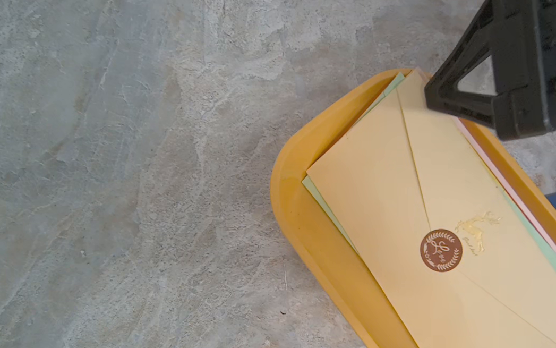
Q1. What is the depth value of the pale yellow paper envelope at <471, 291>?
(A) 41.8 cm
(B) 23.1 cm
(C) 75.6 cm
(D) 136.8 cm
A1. (B)

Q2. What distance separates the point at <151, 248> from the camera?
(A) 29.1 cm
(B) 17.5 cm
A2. (A)

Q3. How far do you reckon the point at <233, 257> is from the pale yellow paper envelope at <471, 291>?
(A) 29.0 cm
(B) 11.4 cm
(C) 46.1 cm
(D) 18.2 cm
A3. (D)

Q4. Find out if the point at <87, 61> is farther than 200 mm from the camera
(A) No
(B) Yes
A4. (B)

